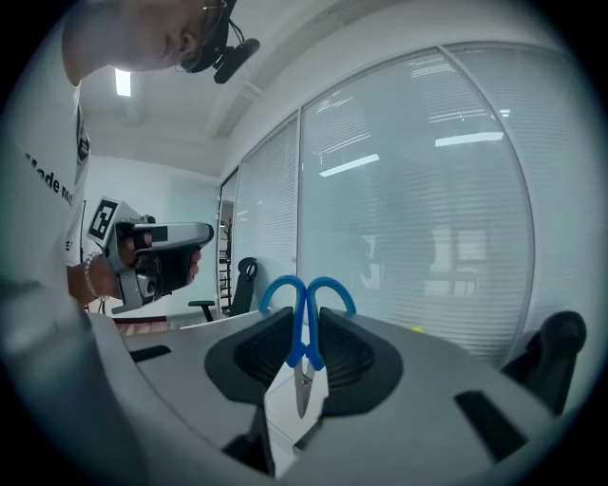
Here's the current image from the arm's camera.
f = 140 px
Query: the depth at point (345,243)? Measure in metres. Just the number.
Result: 0.647
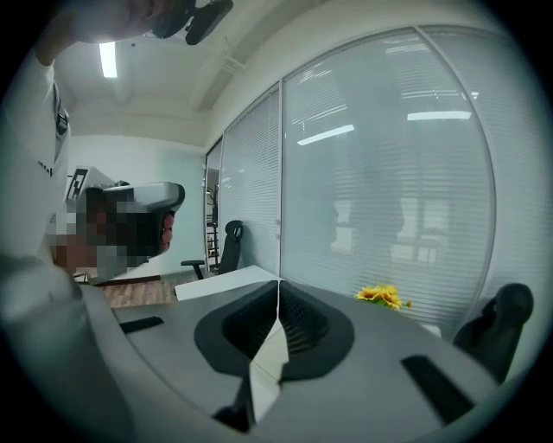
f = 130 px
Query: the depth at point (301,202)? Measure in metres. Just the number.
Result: 0.724
